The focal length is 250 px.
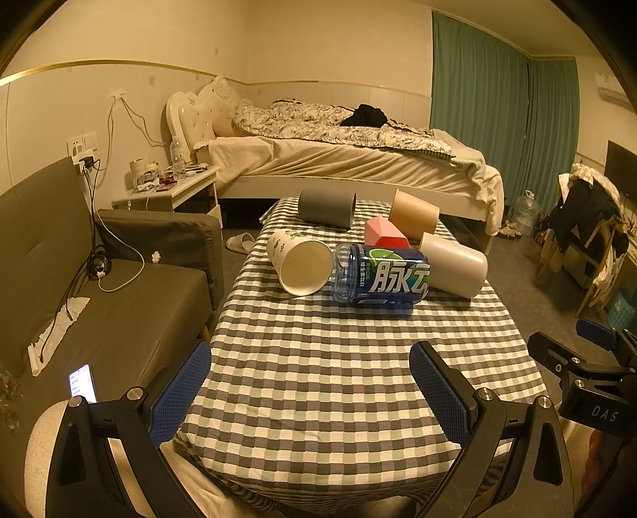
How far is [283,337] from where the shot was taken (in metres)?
0.245

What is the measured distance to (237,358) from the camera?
0.727ft

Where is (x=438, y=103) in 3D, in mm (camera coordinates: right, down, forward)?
(1490, -1956, 2031)

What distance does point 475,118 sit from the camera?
2.037 meters

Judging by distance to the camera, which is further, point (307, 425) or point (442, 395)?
point (307, 425)

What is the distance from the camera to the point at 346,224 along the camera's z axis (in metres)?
0.431

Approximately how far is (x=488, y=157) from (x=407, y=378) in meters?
3.420

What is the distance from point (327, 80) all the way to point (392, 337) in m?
2.789

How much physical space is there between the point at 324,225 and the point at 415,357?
37.6 cm

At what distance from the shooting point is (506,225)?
1.748 meters

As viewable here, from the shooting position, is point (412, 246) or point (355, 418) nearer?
point (355, 418)

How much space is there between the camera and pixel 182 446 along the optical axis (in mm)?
143

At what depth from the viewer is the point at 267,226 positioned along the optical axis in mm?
453

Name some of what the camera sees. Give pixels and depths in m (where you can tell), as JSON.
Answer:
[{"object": "phone", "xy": [81, 384]}, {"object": "white paper cup", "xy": [299, 262], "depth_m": 0.284}, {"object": "tan cup", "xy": [414, 212], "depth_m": 0.387}, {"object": "pink cup", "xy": [384, 234], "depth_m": 0.314}, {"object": "grey cup", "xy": [327, 207], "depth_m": 0.427}, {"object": "beige cup", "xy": [454, 265], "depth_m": 0.274}]

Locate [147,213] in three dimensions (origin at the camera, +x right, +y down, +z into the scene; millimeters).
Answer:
(-561, -205, 696)

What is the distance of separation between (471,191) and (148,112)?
6.230 feet

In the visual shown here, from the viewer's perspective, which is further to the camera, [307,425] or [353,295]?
[353,295]

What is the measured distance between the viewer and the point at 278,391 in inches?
7.71
